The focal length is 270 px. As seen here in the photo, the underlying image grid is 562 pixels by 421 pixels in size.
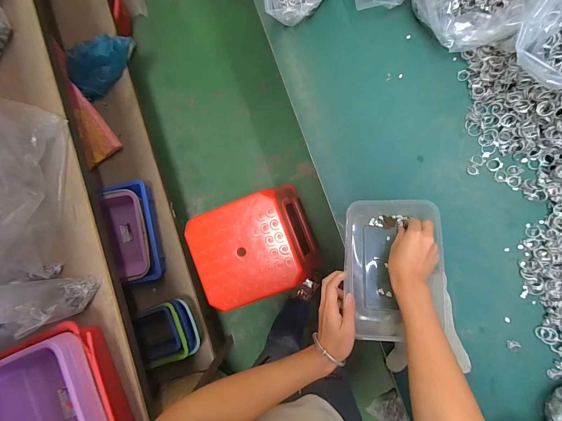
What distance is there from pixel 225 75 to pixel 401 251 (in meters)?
1.179

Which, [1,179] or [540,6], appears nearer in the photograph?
[540,6]

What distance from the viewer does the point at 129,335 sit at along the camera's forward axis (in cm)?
69.5

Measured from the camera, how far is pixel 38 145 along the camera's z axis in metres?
0.659

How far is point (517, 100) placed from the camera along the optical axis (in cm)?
45.1

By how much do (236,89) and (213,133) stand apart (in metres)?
0.227

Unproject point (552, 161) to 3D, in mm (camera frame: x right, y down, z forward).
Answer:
(458, -84, 461)

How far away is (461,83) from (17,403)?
112.0 cm

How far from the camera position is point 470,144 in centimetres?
48.9

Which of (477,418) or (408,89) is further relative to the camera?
(408,89)

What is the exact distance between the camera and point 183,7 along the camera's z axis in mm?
1265

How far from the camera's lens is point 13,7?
2.322 ft

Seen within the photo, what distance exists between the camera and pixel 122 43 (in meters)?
1.021

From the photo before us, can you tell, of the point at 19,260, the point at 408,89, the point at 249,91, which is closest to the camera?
the point at 408,89

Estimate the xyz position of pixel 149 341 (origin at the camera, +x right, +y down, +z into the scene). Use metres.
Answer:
(-0.472, 0.472, 0.981)

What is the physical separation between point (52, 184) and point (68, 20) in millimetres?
812

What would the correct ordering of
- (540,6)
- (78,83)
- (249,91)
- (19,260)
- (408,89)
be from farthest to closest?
(249,91)
(78,83)
(19,260)
(408,89)
(540,6)

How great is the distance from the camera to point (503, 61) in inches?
18.05

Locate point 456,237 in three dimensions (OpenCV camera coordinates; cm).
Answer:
(30.9, 4.8, 48.1)

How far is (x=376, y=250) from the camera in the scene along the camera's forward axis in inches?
18.97

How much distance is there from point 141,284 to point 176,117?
75.3 cm

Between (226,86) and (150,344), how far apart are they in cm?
111.2

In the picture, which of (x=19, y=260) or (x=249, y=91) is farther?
(x=249, y=91)
